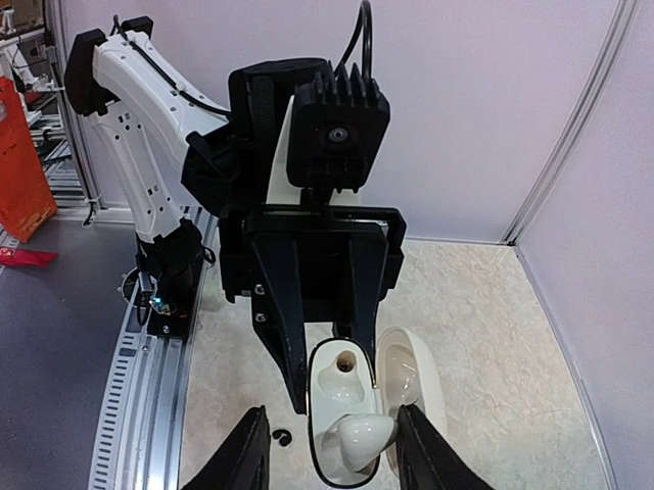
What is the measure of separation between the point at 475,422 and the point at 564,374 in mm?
247

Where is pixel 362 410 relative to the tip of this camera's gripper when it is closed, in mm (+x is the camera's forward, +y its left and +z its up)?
(8, -9, 0)

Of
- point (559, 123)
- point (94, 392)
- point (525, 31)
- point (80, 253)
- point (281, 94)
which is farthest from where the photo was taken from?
point (559, 123)

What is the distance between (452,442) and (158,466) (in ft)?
1.380

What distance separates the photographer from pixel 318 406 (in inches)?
4.04

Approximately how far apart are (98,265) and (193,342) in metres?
0.261

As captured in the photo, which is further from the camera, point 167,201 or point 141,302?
point 141,302

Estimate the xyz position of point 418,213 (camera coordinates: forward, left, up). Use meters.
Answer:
(0.769, -0.203, 0.067)

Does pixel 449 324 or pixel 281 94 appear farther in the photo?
pixel 449 324

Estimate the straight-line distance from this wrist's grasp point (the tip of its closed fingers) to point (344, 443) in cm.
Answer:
1.0

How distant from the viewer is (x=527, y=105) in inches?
23.12

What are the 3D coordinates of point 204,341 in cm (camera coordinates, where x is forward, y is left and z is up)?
(51.0, 19.4, -15.4)

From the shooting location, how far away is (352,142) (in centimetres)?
13.2

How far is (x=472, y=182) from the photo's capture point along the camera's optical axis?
2.354 ft

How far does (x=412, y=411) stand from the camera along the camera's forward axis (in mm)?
85

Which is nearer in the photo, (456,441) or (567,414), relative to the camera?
(456,441)

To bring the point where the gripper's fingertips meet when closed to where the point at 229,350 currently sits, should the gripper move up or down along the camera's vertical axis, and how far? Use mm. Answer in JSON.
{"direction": "down", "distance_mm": 113}

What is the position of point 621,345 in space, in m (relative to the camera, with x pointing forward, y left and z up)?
(0.469, -0.546, -0.190)

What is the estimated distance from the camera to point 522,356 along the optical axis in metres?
0.573

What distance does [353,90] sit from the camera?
4.65 inches

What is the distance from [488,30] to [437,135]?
22.9cm

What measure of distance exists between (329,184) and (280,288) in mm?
50

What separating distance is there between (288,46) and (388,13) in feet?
0.553

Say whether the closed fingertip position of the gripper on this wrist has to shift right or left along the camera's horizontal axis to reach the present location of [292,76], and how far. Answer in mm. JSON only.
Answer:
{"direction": "left", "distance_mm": 23}

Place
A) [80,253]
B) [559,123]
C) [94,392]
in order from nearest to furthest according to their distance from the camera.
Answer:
[94,392] < [80,253] < [559,123]

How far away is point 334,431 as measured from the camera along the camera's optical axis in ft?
0.310

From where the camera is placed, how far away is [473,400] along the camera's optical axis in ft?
1.641
